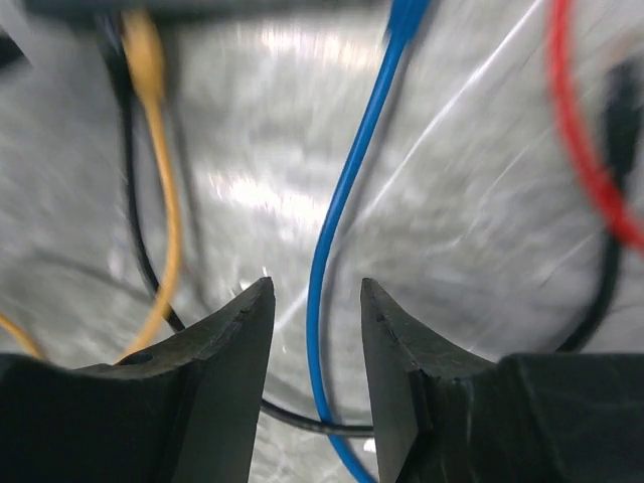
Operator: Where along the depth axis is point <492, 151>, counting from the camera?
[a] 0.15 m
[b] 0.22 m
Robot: [a]
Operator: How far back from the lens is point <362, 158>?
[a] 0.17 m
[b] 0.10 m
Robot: [a]
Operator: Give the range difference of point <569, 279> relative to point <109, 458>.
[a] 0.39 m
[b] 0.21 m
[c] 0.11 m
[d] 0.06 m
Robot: [c]
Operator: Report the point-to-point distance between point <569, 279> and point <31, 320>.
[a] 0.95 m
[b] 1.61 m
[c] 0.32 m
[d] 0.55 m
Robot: [c]
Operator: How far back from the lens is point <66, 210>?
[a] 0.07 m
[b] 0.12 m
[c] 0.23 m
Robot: [c]
